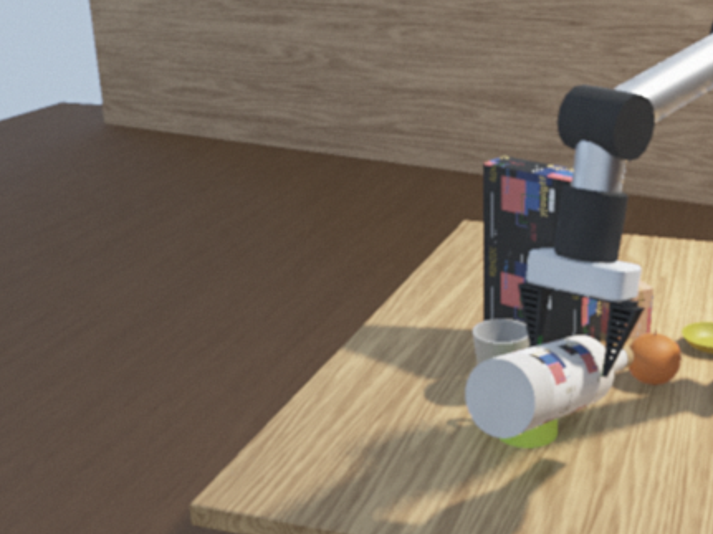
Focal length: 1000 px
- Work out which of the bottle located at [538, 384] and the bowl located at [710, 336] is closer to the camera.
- The bottle
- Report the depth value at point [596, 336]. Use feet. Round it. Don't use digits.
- Five feet
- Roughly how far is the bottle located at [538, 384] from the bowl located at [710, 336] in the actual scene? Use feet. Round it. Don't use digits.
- Two feet
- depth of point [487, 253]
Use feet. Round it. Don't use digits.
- Five feet
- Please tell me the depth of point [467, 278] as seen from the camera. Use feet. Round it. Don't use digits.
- Six feet
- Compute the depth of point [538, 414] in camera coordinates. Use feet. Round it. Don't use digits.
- Three feet
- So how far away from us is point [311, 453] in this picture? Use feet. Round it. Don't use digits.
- Four feet
